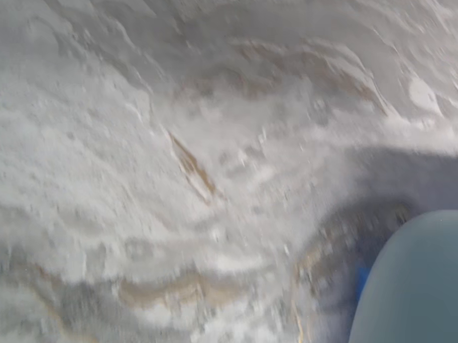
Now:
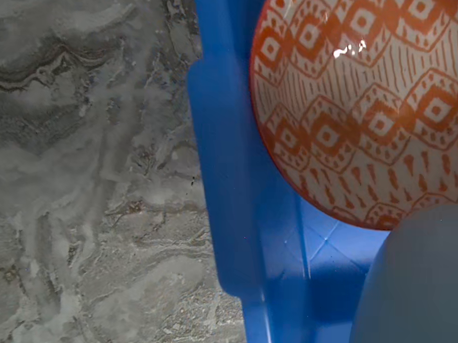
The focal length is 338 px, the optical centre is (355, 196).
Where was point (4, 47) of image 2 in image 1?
[144, 267]
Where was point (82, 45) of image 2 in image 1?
[217, 283]
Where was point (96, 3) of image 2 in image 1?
[242, 253]
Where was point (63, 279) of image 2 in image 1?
out of view
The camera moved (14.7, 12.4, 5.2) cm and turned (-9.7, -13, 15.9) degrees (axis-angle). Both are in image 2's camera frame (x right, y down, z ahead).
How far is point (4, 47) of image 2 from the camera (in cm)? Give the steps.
Match in image 1: (144, 267)
Lens distortion: small, but non-square pixels can throw off triangulation
Depth ≈ 21.6 cm
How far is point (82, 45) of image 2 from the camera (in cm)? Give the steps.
Match in image 1: (217, 283)
Lens distortion: small, but non-square pixels can throw off triangulation
Depth ≈ 21.7 cm
